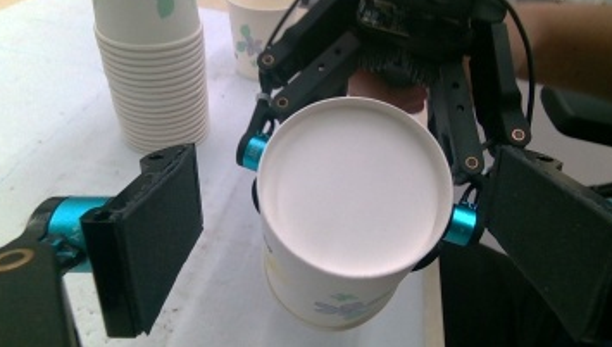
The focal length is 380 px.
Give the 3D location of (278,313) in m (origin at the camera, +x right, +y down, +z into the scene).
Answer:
(-0.016, 0.082, 0.223)

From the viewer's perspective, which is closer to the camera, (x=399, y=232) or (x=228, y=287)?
(x=399, y=232)

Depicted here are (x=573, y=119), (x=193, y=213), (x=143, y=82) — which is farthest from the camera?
(x=573, y=119)

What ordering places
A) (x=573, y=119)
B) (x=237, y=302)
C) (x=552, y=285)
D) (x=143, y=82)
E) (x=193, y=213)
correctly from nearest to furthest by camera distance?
(x=552, y=285) < (x=193, y=213) < (x=237, y=302) < (x=143, y=82) < (x=573, y=119)

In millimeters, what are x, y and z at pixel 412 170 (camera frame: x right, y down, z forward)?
(32, -1, 112)

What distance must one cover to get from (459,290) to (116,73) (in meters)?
0.356

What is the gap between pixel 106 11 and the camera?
0.746ft

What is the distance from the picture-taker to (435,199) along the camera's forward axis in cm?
11.1

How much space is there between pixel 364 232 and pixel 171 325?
154mm

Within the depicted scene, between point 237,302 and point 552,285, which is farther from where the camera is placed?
point 237,302

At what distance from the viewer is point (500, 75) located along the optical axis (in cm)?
14.8

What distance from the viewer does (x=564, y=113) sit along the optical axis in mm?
344

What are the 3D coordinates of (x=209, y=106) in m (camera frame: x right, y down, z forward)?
(-0.092, -0.065, 0.357)

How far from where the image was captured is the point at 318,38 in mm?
164

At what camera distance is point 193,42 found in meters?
0.258

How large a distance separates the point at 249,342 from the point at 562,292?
17.4 cm

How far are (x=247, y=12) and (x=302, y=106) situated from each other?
0.219m

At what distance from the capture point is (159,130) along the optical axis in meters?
0.285

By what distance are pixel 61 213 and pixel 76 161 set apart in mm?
243

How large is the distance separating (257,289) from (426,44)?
0.167m

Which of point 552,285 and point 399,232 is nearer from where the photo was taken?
point 552,285

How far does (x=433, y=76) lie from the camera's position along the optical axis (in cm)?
16.3

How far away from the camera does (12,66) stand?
0.366 meters
